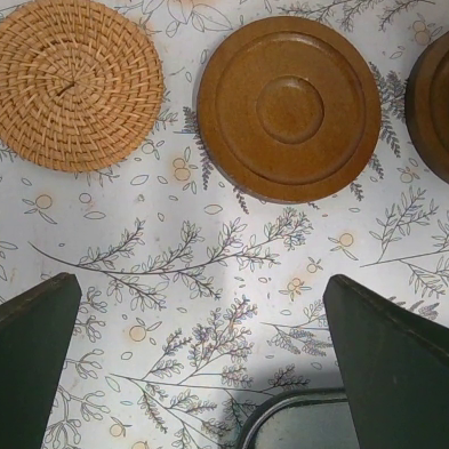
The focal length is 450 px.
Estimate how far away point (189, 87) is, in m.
0.26
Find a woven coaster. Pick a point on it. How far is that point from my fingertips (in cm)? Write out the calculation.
Where the fingertips would meet: at (200, 283), depth: about 14.9 cm
Woven coaster: at (70, 79), depth: about 24.2 cm
Ahead = object depth - fingertip depth = 24.2 - 14.9 = 9.3 cm
Right of the fingertips: about -7.4 cm
Down from the fingertips: about -10.0 cm
Straight-line distance = sqrt(ahead^2 + right^2 + down^2) = sqrt(9.3^2 + (-7.4)^2 + (-10.0)^2) = 15.5 cm
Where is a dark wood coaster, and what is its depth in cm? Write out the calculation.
Pixel: (291, 115)
Edge pixels: (289, 17), (289, 201)
Size in pixels = 201 - 17 = 184 px
Real size: about 10.7 cm
Depth = focal length * real size / size in pixels = 450 * 10.7 / 184 = 26.2 cm
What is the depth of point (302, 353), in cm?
26.1
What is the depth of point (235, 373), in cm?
25.5
